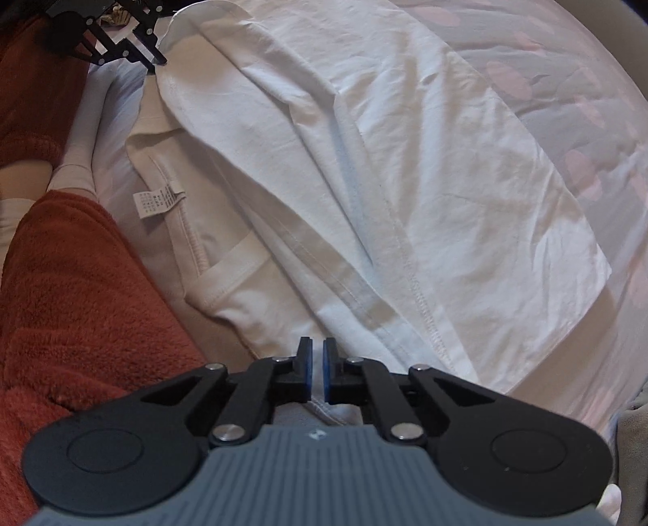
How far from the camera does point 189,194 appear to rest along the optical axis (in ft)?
0.70

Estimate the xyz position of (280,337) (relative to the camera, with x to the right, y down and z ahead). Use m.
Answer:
(-0.023, 0.040, 0.187)

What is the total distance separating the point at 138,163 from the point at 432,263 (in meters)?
0.26

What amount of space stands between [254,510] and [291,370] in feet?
0.21

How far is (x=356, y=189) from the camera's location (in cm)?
20.9

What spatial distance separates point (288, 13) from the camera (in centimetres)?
26.1

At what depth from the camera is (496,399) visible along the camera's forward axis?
63 millimetres

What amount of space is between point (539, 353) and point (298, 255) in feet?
0.62

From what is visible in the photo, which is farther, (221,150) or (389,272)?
(221,150)

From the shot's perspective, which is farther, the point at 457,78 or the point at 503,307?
the point at 457,78

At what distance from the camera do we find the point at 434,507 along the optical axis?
35 millimetres

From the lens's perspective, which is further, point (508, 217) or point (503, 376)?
point (508, 217)

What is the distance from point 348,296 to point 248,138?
146 mm

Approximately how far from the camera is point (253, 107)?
22.9 centimetres

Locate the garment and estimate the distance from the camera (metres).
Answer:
(365, 170), 0.212 metres

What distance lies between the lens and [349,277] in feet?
0.64

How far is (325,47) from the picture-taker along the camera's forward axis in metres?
0.25

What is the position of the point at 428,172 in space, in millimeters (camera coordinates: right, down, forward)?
(84, -77, 214)
